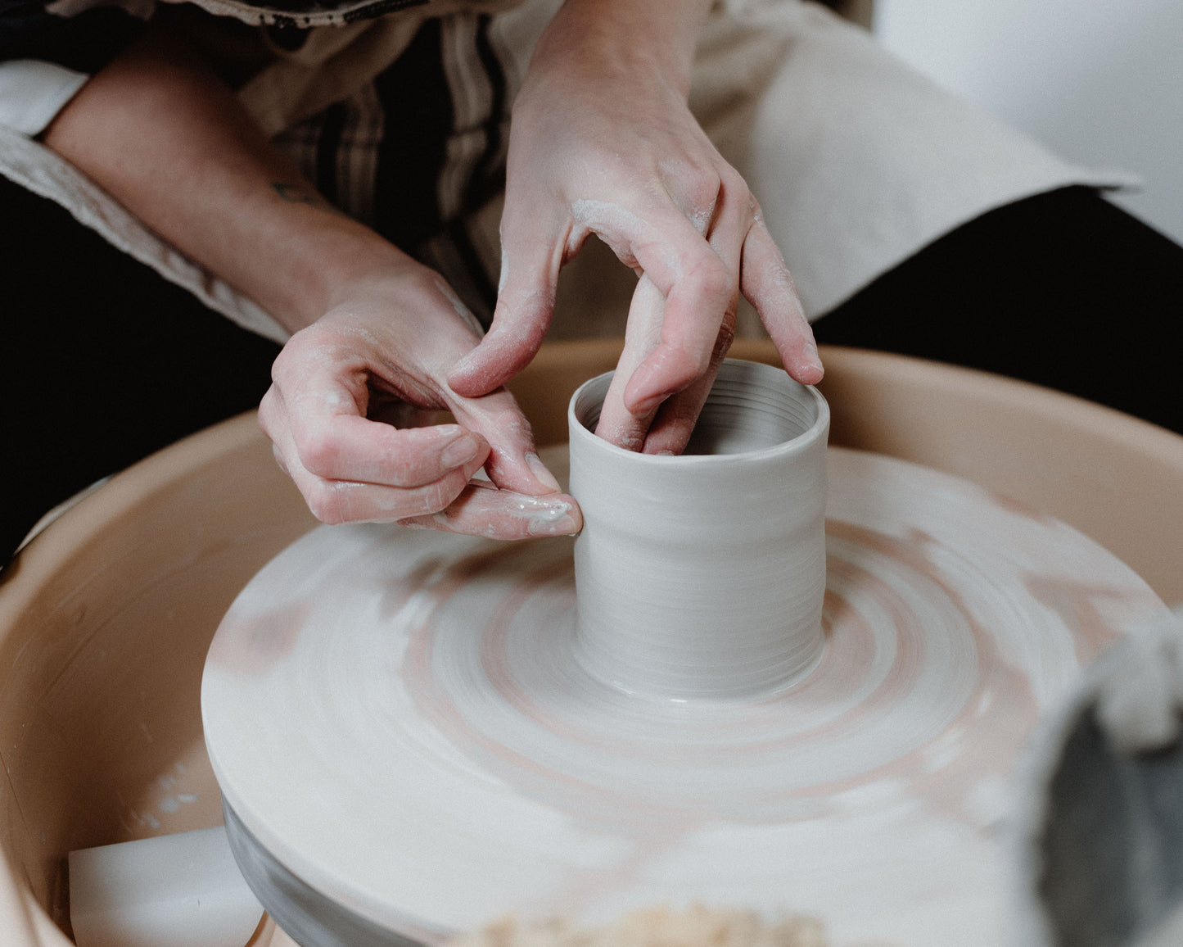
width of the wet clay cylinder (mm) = 85
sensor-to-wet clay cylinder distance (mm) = 502
